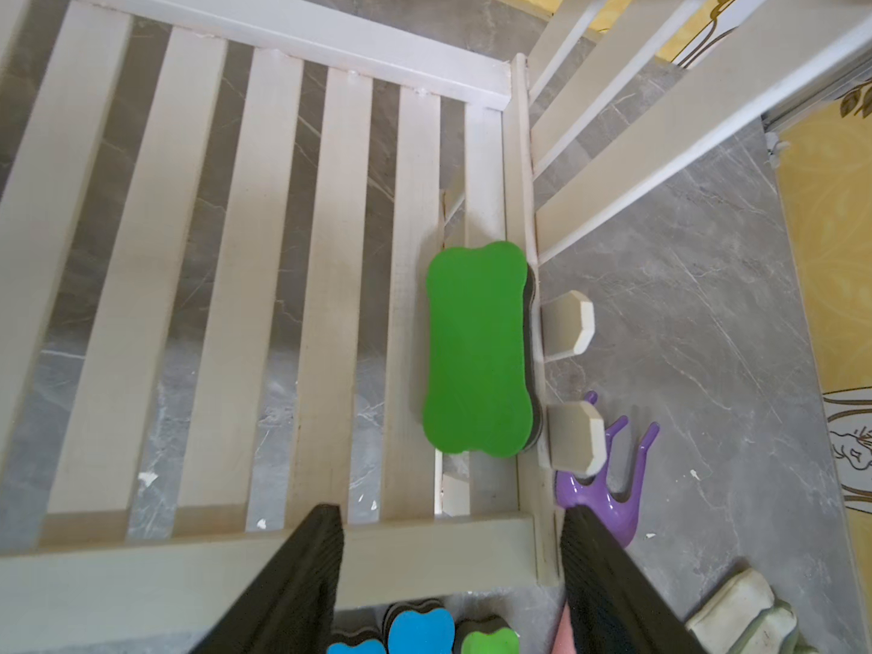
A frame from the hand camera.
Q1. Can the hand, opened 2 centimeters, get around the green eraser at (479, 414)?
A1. No

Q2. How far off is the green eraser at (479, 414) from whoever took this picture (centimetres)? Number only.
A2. 13.9

